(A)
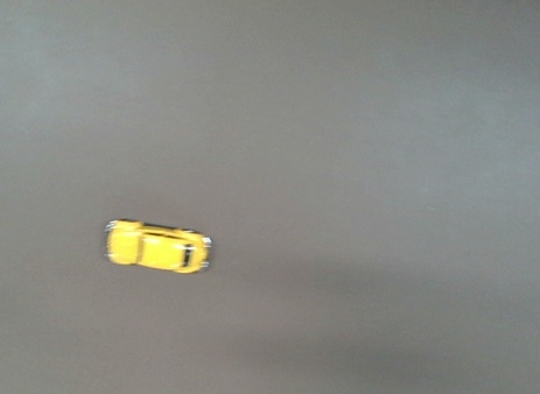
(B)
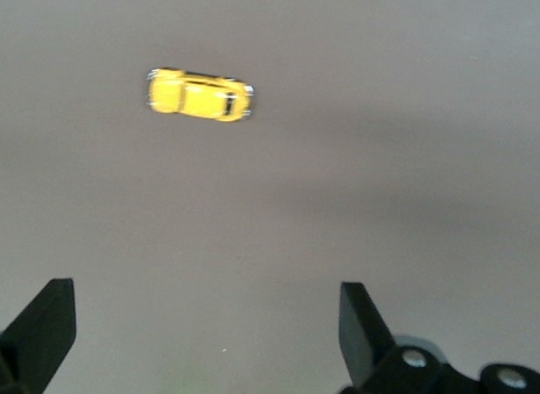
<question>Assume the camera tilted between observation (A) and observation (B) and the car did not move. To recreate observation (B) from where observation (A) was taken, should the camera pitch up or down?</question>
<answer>Down.</answer>
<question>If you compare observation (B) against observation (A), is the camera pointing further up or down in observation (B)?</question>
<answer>Down.</answer>
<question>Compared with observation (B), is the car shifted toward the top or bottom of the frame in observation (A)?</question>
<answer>Bottom.</answer>
